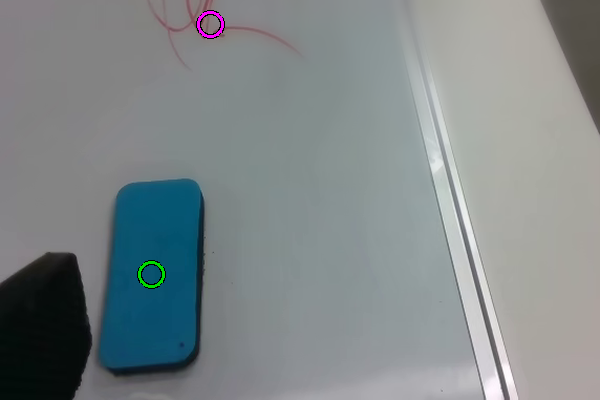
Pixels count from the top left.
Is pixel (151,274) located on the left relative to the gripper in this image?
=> Yes
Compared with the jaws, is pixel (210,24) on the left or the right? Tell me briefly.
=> Left, judging by the image.
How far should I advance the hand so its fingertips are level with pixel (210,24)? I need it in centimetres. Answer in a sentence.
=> I'd say 42.9 cm.
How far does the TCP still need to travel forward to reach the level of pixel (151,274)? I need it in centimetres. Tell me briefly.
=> 23.1 cm or so.
